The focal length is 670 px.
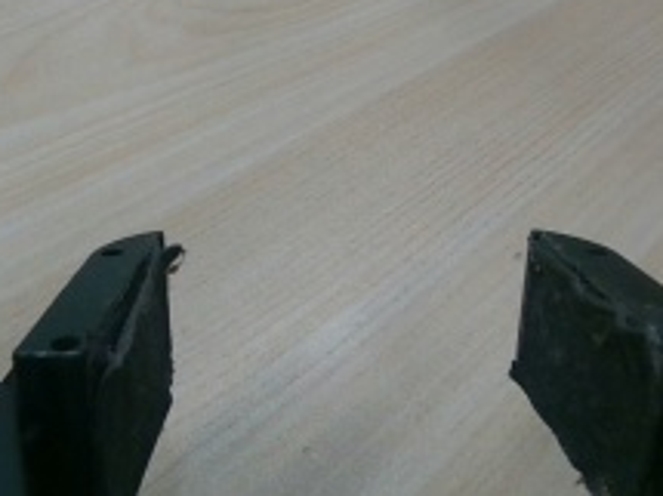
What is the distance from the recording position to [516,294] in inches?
6.12

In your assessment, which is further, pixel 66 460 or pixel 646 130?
pixel 646 130

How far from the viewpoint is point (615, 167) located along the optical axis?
7.51 inches

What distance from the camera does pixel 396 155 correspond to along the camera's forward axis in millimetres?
178

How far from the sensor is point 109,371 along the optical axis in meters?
0.067

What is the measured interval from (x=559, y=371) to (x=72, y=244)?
102mm

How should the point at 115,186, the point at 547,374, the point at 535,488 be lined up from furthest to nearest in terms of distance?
the point at 115,186 → the point at 535,488 → the point at 547,374

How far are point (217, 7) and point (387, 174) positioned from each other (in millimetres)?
84

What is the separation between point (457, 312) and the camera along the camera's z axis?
0.149 m

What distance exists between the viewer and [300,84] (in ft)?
0.625

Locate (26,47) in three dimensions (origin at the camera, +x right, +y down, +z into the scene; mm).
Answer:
(-85, -56, 181)

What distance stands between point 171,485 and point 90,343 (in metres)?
0.059

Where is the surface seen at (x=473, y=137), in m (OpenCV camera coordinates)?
(0.039, -0.031, 0.189)

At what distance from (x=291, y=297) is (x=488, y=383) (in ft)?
0.146

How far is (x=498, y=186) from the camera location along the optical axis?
17.8 centimetres

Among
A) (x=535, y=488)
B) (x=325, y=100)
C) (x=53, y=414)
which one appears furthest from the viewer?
(x=325, y=100)

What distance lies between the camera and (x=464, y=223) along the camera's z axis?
16.7 cm

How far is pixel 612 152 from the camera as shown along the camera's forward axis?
0.638 ft

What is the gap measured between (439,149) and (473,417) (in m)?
0.078

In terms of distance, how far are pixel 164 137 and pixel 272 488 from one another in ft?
0.303

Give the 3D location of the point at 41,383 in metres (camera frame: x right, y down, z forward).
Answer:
(-0.028, 0.013, 0.063)

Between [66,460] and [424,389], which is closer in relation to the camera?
[66,460]

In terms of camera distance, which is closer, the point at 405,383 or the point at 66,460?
the point at 66,460
